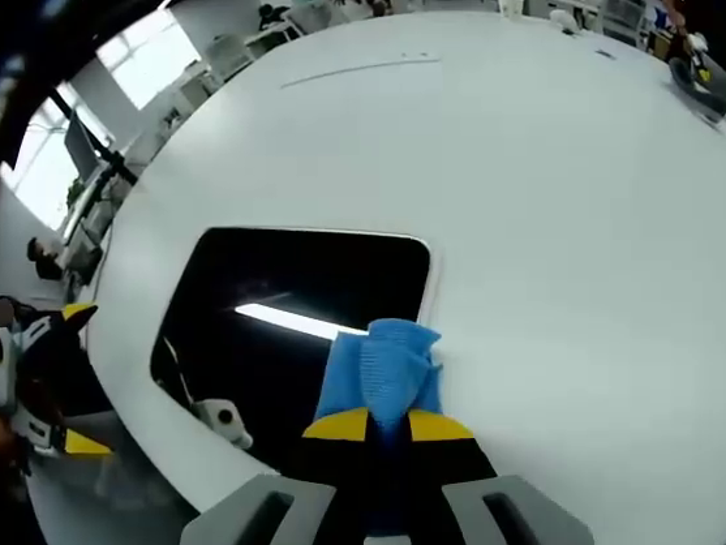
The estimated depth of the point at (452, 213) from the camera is 177 millimetres.
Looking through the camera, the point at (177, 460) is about 149 millimetres away.
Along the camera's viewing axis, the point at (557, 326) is 123 millimetres out.
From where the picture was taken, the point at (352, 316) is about 157 millimetres away.
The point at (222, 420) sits 151 millimetres from the camera.
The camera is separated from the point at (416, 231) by 179 millimetres.
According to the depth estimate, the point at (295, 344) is 161 millimetres from the camera.
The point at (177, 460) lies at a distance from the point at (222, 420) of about 79 millimetres.
